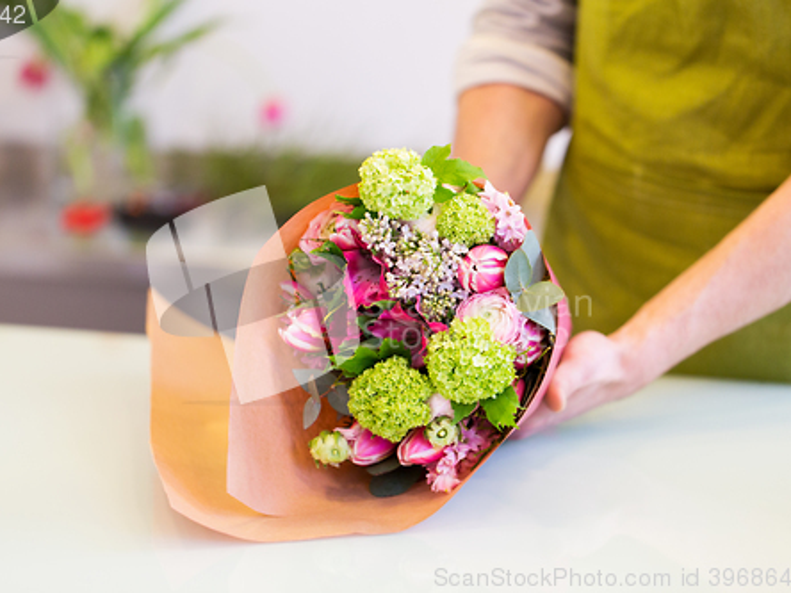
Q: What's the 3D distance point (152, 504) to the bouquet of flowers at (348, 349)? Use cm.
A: About 21.1 centimeters.
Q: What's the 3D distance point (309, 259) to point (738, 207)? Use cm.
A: About 57.1 centimeters.
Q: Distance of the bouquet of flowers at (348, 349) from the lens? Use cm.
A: About 76.0 centimeters.
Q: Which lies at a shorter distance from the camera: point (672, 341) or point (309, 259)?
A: Point (309, 259).
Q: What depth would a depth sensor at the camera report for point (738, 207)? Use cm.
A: About 108.2 centimeters.
